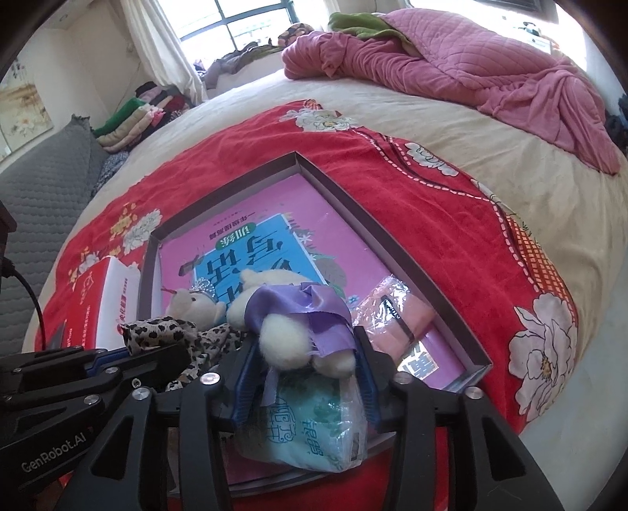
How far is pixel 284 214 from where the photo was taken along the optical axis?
256 mm

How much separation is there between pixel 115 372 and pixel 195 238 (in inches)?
8.74

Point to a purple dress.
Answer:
(296, 298)

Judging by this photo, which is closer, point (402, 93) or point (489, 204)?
point (489, 204)

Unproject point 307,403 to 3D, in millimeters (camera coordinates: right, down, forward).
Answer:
(-1, 60, 97)

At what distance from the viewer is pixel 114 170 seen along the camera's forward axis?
38.68 inches

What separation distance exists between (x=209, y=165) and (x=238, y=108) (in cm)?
51.1

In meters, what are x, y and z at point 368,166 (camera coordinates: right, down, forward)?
(0.072, -0.123, 0.268)

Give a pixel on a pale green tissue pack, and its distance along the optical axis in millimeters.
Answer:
(310, 428), 89 millimeters

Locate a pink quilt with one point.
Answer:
[451,59]

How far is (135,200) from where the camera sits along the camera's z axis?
0.454 meters

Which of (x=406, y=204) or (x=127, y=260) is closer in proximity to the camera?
(x=406, y=204)

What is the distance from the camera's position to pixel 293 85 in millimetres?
773

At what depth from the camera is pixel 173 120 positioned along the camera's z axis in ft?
4.545

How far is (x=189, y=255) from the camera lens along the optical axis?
261mm

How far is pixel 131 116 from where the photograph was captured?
1.148 metres

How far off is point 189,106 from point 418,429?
2.710 metres

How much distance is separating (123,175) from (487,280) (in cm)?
121.2

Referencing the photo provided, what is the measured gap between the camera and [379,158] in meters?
0.271

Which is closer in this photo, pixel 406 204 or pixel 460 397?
pixel 460 397
